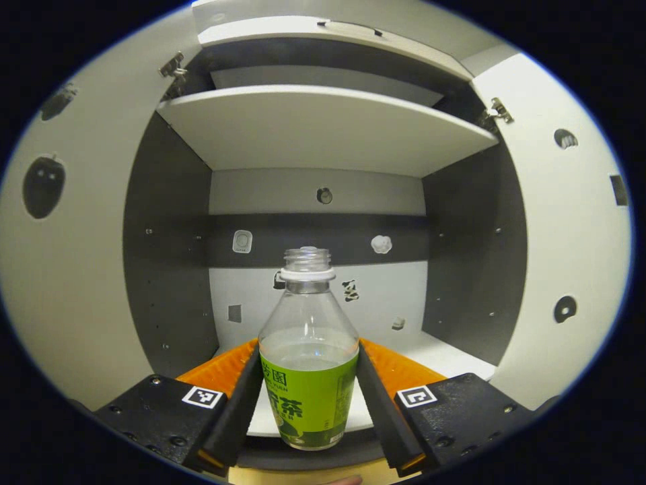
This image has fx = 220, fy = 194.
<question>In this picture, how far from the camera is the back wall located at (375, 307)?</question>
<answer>The back wall located at (375, 307) sits about 43.6cm away.</answer>
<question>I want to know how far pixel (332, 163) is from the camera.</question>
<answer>Depth: 40.6cm.</answer>
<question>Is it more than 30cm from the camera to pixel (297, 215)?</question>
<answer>Yes.</answer>
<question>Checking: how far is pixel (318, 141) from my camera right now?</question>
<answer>Maybe 31.3cm.</answer>
